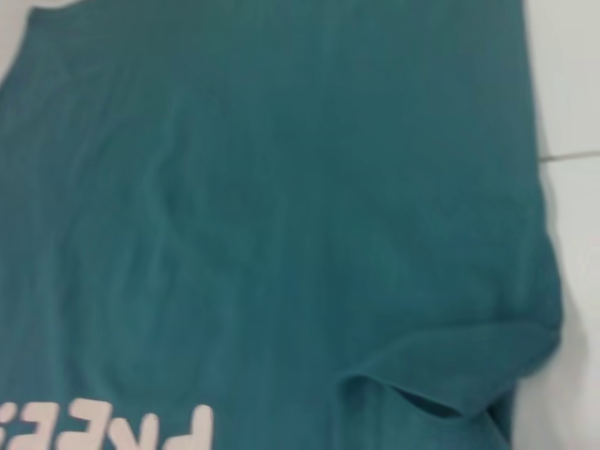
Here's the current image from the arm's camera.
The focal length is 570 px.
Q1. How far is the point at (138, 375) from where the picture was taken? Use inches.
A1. 13.7 in

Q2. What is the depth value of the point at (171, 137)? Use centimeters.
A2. 46.0 cm

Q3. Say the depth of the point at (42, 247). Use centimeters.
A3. 44.9 cm

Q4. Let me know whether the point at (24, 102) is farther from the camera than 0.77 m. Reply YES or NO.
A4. NO

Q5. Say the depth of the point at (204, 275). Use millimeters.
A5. 369 mm

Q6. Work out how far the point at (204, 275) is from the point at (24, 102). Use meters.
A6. 0.348 m

